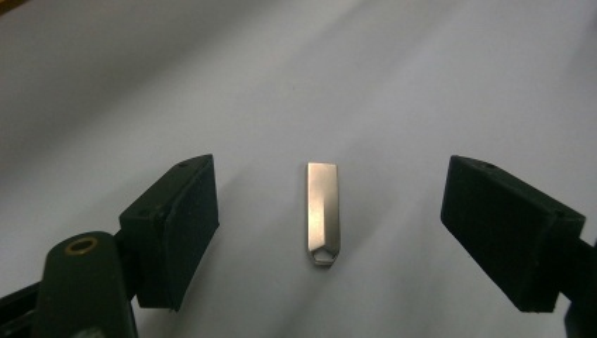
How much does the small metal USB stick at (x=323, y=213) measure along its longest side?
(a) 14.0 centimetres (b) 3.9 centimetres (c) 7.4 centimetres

b

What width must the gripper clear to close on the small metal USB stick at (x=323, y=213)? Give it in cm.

1.2 centimetres.

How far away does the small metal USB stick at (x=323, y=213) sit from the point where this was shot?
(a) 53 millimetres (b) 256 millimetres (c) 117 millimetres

c

